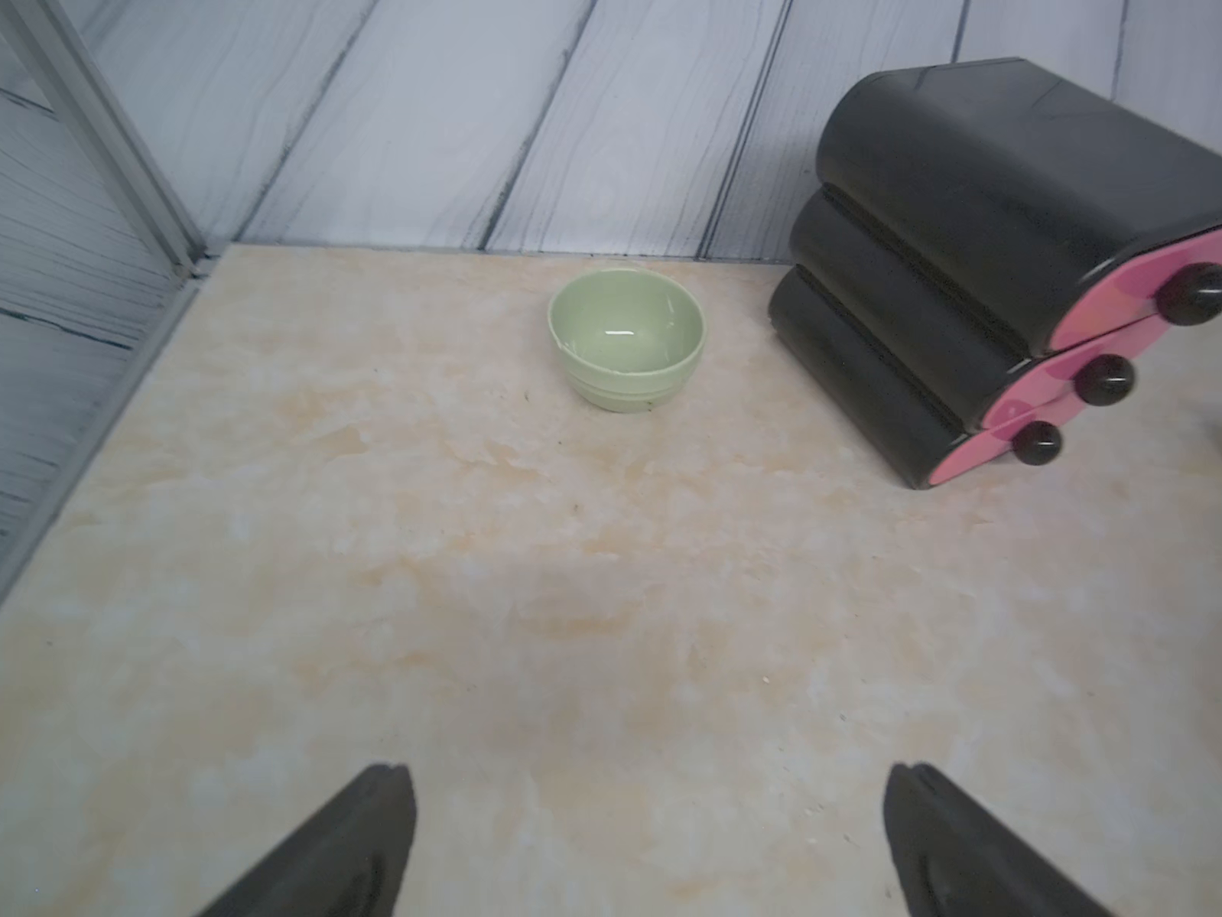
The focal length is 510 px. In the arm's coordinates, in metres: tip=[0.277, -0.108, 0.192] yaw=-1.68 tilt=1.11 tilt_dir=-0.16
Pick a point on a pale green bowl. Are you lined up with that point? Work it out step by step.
Pale green bowl: at (620, 390)
Where the gripper would land, going straight down: (591, 842)
Offset right in the image ≈ 0.008 m
Offset up in the image ≈ 0.242 m
Image right, in the arm's axes = (cos(yaw), sin(yaw)) = (cos(-1.68), sin(-1.68)) = (-0.109, -0.994)
Image up, in the arm's axes = (-sin(yaw), cos(yaw)) = (0.994, -0.109)
Move = offset right · image right + offset up · image up = 0.008 · (-0.109, -0.994) + 0.242 · (0.994, -0.109) = (0.240, -0.034) m
New position = tip + move = (0.277, -0.108) + (0.240, -0.034) = (0.517, -0.142) m
Length of the move = √(0.240² + (-0.034)²) = 0.242 m
Lined up (within 0.02 m)? 0.242 ≥ 0.02, so no
